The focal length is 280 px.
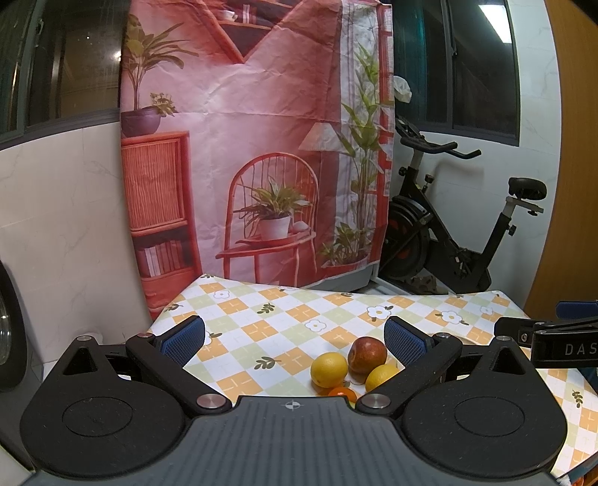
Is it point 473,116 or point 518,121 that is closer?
point 518,121

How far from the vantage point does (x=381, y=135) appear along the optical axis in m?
1.162

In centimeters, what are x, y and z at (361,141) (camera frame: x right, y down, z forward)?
(25.6, -46.6, 109.2)

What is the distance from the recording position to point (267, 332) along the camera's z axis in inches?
18.76

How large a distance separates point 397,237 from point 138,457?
1.489 metres

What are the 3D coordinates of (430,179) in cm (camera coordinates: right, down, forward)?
(63.0, -34.9, 121.5)

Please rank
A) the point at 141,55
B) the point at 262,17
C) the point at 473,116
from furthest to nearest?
the point at 473,116, the point at 262,17, the point at 141,55

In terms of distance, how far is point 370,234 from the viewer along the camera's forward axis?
1.328 metres

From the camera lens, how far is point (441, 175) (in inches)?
55.01

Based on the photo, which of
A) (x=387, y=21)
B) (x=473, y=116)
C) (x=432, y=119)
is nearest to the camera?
(x=387, y=21)

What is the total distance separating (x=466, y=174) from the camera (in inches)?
49.81

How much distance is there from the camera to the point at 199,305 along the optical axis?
0.536 metres

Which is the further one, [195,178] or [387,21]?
[387,21]

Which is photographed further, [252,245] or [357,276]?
[357,276]

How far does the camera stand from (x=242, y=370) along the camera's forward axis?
384mm

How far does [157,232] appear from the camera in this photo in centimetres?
71.3

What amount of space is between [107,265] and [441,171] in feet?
5.567

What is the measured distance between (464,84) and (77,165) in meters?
1.895

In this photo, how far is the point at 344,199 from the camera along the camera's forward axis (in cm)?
114.2

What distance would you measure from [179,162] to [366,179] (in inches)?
31.79

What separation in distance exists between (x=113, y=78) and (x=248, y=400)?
3.610 ft

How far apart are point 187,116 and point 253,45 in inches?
12.54

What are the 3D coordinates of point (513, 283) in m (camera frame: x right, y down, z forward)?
(1.142, 0.172, 1.162)
